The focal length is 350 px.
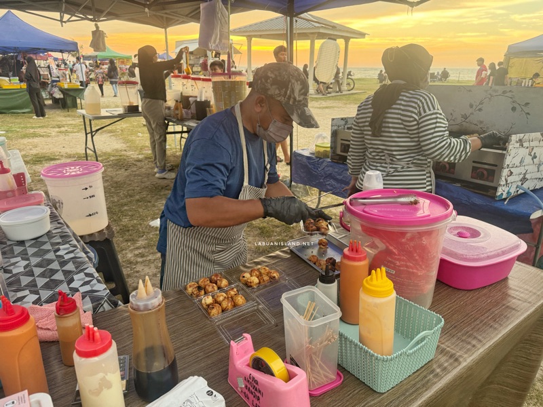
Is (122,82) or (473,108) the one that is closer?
(473,108)

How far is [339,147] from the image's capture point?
13.0ft

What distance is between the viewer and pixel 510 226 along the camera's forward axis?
2.73 meters

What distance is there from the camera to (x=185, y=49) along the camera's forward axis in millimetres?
6176

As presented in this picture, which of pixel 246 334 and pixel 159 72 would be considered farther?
pixel 159 72

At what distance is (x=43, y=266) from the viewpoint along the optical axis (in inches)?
66.2

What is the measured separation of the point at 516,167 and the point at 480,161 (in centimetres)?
25

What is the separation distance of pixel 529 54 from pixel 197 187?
17125mm

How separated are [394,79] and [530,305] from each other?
5.93ft

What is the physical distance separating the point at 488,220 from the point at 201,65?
5.89m

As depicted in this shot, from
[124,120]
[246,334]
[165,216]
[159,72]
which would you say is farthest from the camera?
[124,120]

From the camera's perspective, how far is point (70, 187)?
111 inches

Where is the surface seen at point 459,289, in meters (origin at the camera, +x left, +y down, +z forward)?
(-0.79, 0.36, 1.48)

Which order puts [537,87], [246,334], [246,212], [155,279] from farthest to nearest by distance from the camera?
[155,279], [537,87], [246,212], [246,334]

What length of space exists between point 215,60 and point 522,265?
6.32 m

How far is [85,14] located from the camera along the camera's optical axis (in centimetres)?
843

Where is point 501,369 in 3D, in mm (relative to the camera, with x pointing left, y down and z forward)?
(-933, 674, 1440)

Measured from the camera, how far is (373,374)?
974mm

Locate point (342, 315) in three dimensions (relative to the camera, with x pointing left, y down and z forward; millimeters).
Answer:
(-242, 384, 1211)

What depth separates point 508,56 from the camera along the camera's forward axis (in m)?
15.2

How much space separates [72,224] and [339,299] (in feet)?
8.29

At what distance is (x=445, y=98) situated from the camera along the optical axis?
11.7ft

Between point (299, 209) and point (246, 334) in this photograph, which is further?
point (299, 209)
